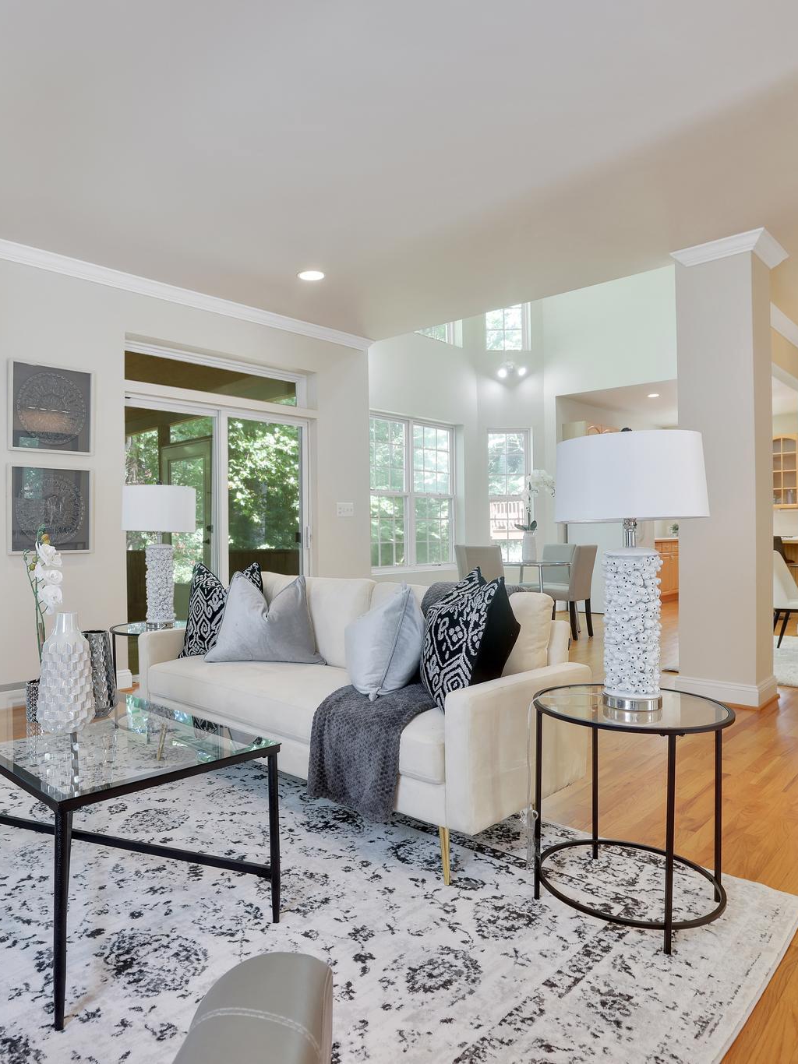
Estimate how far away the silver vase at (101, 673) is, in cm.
252.3
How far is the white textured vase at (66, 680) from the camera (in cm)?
216.4
